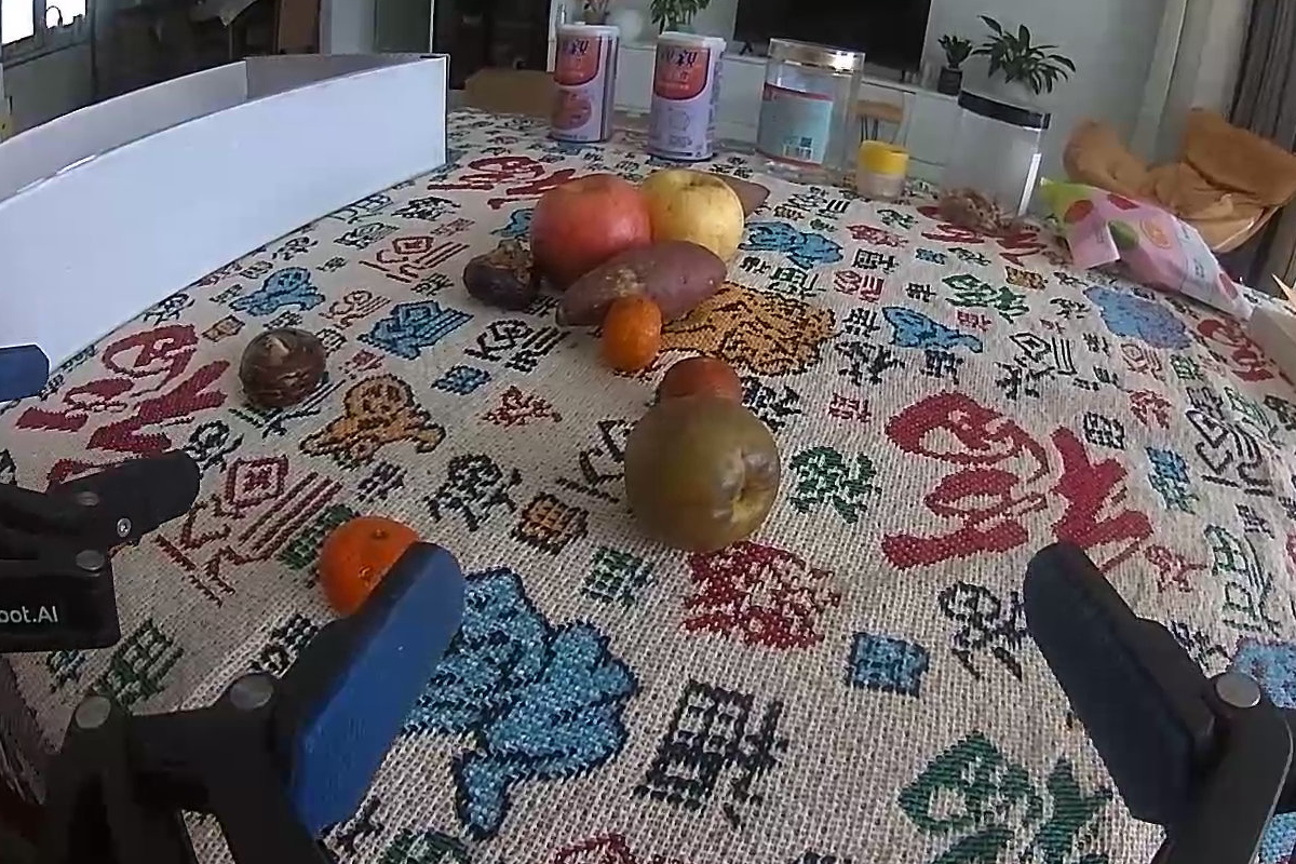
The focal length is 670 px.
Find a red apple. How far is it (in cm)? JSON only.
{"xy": [588, 218], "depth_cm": 32.7}
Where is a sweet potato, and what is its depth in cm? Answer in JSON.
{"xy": [677, 272], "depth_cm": 31.6}
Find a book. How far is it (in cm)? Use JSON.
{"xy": [1283, 336], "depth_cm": 40.1}
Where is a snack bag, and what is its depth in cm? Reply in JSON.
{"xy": [1109, 229], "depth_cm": 48.3}
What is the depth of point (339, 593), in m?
0.15
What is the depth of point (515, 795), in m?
0.13
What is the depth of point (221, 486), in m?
0.19
